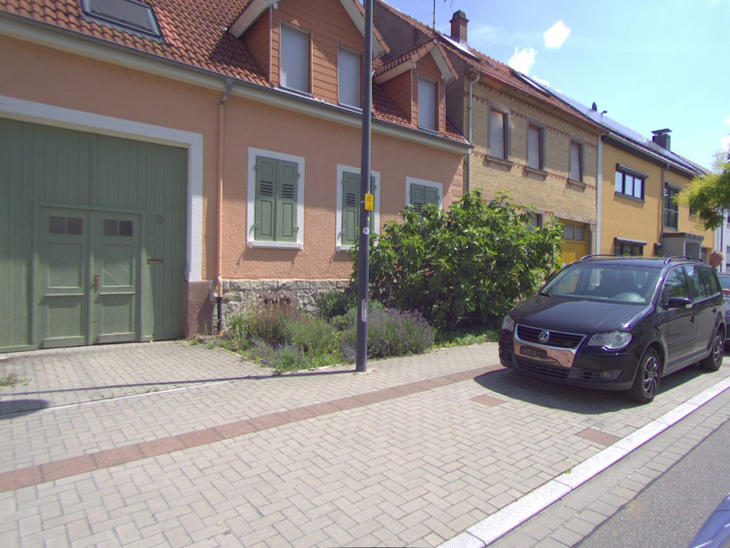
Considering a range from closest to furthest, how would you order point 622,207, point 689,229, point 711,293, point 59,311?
point 711,293 → point 59,311 → point 622,207 → point 689,229

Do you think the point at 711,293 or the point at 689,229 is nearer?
the point at 711,293

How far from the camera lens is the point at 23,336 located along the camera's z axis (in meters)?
7.15

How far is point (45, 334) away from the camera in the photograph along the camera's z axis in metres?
7.32

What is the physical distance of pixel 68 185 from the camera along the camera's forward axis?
743 cm

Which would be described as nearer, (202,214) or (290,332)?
(290,332)

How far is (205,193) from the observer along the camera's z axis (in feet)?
28.0

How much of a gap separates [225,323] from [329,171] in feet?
12.8

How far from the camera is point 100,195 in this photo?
25.2 ft

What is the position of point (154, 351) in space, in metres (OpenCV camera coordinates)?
(-3.29, 1.16, 7.22)

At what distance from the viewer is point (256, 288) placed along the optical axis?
873 centimetres

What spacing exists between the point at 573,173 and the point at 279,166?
40.3 ft

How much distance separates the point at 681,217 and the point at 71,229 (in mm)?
27174

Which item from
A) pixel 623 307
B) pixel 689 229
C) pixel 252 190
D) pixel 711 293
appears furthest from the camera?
pixel 689 229

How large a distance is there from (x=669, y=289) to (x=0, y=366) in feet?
27.8

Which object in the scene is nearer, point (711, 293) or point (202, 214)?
point (711, 293)

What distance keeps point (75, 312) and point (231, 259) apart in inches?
105

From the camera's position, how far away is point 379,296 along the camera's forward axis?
10.6 m

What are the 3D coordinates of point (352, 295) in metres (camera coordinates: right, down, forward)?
(-0.24, 0.43, 9.36)

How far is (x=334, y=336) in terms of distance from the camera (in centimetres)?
719

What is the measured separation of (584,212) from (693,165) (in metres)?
15.1

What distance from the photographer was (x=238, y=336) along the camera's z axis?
26.9 ft

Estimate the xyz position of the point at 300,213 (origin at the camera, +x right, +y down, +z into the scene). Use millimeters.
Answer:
(-1384, -1253, 9766)
